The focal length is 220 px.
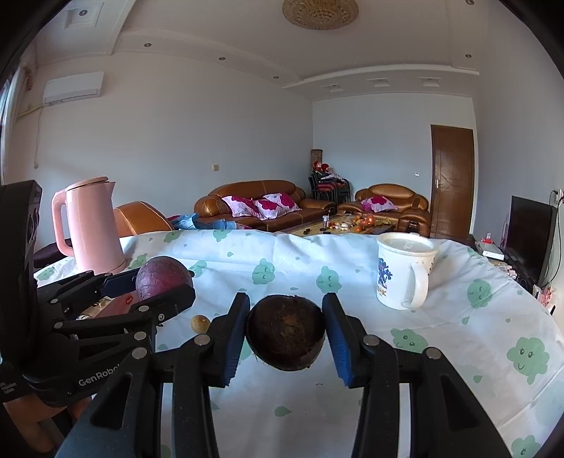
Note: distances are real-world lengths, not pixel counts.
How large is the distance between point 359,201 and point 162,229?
3.19m

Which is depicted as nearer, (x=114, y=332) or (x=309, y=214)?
(x=114, y=332)

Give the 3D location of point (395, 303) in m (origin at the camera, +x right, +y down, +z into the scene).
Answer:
(0.162, 0.089, 0.278)

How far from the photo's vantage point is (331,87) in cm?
336.4

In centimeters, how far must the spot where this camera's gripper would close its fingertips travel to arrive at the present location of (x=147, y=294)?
10.3

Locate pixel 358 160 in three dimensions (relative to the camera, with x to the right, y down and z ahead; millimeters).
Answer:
(1492, -1671, 3979)

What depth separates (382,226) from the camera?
2089mm

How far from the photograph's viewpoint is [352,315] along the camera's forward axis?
0.914 feet

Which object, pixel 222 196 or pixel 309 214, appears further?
pixel 309 214

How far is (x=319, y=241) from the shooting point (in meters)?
0.43

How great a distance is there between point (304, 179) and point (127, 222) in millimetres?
3751

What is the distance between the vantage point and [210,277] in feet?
1.27

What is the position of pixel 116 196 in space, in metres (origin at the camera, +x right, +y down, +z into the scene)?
(-1.906, -0.521, 1.869)

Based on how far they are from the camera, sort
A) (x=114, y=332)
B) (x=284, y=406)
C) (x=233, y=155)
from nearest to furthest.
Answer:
(x=114, y=332), (x=284, y=406), (x=233, y=155)

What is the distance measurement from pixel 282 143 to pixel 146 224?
3256mm

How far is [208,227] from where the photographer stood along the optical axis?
62.15 inches

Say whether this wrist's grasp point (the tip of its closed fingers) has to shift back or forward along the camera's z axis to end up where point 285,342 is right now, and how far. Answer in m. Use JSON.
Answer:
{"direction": "back", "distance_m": 0.035}

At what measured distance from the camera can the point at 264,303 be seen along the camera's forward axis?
109mm

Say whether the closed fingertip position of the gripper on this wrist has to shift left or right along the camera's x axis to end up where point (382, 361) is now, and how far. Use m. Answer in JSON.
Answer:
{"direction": "right", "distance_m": 0.033}

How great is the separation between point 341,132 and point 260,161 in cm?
193.8

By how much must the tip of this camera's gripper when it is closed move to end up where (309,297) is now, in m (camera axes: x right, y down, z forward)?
(0.037, 0.049, 0.199)

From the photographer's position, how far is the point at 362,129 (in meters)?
3.75

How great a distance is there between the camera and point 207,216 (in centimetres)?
250.5

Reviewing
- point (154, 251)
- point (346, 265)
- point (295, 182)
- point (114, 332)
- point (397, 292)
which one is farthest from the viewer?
point (295, 182)

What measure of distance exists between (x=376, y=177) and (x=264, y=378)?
4.33 m

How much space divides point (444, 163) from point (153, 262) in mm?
4367

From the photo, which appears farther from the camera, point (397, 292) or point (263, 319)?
point (397, 292)
